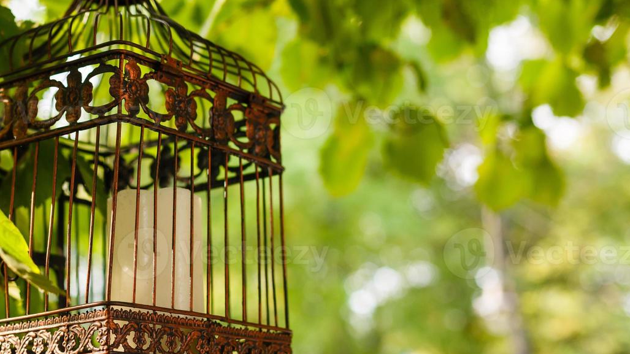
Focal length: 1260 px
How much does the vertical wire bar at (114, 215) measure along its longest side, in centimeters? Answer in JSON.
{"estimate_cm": 17}
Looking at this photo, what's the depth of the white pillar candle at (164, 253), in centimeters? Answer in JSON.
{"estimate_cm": 101}
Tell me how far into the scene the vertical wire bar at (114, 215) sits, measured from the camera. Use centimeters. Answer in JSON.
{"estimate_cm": 92}
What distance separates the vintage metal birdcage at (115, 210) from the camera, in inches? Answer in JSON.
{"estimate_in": 39}
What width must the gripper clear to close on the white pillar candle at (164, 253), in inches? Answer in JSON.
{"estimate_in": 3}
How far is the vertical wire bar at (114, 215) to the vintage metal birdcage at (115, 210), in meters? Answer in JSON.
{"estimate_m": 0.07}
